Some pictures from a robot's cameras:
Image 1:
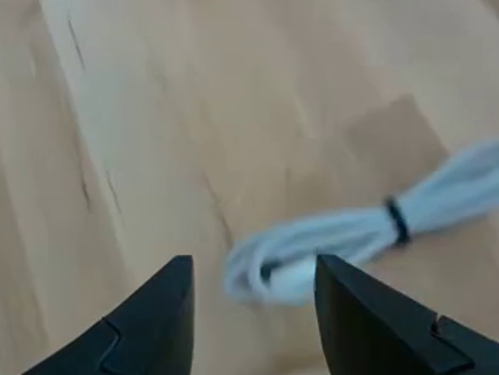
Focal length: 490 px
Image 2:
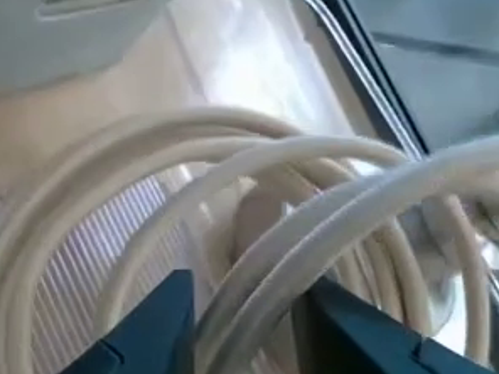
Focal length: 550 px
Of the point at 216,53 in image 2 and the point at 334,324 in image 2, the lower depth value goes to the point at 334,324 in image 2.
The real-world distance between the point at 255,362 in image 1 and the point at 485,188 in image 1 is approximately 4.0 in.
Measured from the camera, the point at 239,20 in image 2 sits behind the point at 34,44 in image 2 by 5.8 in.
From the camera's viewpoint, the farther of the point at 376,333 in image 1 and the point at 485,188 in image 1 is the point at 485,188 in image 1.
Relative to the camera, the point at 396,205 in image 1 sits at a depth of 6.8 in.
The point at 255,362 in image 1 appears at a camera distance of 7.3 in.
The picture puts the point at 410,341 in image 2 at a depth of 3.1 in.
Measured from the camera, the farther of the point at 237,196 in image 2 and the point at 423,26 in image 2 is the point at 423,26 in image 2.
